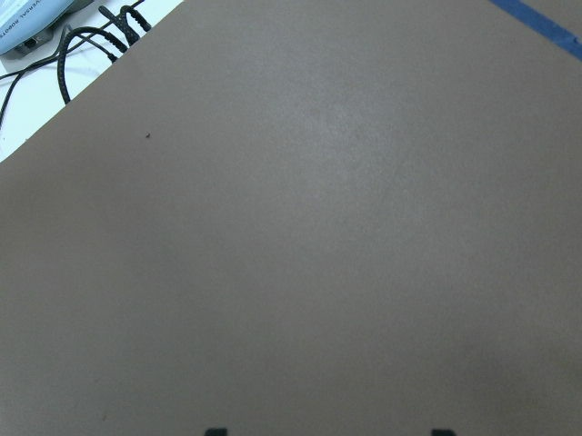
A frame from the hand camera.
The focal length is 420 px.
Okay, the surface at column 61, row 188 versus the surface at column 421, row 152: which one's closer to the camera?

The surface at column 421, row 152

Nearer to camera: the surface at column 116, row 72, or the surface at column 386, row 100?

The surface at column 386, row 100

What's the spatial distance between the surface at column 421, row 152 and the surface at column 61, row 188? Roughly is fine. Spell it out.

Twenty-four centimetres

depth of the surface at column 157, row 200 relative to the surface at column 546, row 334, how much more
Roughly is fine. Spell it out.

Eight centimetres

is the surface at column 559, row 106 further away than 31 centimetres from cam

No

